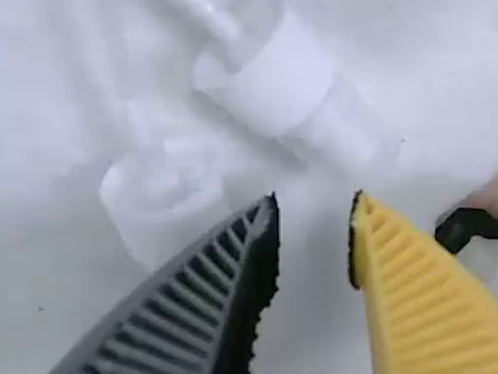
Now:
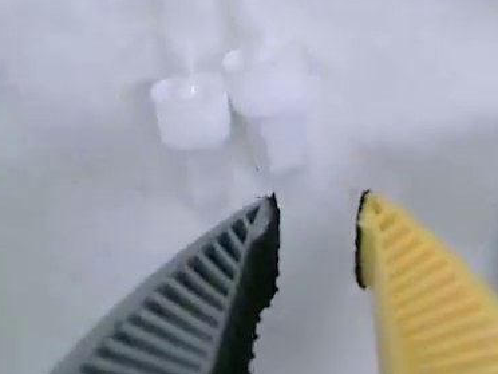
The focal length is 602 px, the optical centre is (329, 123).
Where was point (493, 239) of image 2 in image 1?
hidden
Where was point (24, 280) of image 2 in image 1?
out of view
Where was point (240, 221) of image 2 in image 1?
on the gripper
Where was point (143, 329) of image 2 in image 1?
on the gripper
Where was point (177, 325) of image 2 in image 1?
on the gripper
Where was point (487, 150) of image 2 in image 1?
hidden
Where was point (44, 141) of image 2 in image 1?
out of view
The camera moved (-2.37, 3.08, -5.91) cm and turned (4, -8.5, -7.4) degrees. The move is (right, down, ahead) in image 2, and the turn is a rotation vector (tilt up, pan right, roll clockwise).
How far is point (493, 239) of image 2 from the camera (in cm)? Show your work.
Same point in image 1: hidden, so can't triangulate
Estimated depth ≈ 23.0 cm
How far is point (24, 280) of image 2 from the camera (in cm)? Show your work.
Same point in image 1: out of view, so can't triangulate
Estimated depth ≈ 23.0 cm
